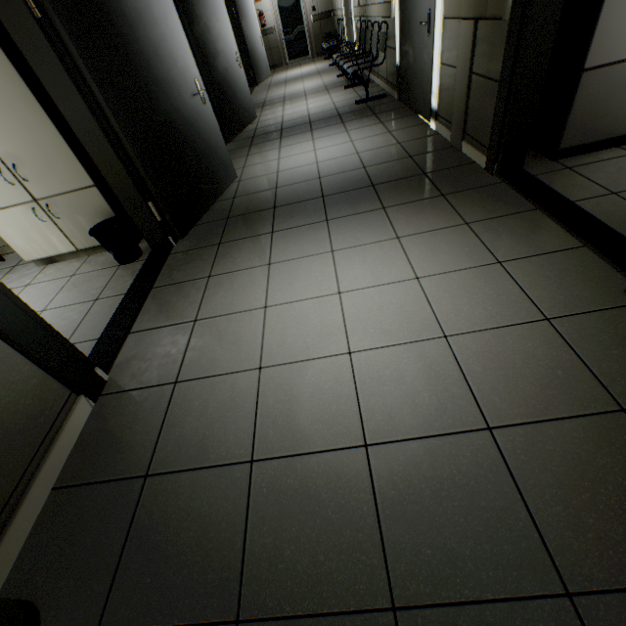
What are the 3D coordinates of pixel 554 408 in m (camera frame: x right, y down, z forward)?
(0.98, 0.39, 1.27)

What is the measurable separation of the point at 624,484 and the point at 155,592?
166 cm

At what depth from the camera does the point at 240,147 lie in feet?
16.8

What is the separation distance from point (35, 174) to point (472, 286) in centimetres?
356

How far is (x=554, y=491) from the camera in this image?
1.08 metres

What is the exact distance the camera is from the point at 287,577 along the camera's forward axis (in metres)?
1.06

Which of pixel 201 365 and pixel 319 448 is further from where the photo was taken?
pixel 201 365

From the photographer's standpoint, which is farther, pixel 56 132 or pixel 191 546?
pixel 56 132

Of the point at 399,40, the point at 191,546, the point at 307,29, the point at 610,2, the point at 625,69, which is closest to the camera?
the point at 191,546

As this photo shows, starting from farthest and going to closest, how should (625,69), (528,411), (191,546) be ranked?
(625,69) → (528,411) → (191,546)

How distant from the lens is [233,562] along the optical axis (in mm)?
1121

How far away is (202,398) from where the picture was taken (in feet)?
5.47

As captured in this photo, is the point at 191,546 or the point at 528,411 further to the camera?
the point at 528,411

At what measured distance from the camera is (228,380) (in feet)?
5.64

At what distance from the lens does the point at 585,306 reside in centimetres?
158

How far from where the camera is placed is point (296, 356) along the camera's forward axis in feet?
5.70

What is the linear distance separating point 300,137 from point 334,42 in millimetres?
7571

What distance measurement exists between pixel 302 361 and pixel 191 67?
3290mm

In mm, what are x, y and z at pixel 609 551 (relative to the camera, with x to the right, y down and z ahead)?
(898, 720, 947)

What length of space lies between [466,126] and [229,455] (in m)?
3.52

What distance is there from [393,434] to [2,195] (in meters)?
3.76

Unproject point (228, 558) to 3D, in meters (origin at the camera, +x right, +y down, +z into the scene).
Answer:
(-0.31, 0.89, 1.13)

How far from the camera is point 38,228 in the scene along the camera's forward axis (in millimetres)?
3000
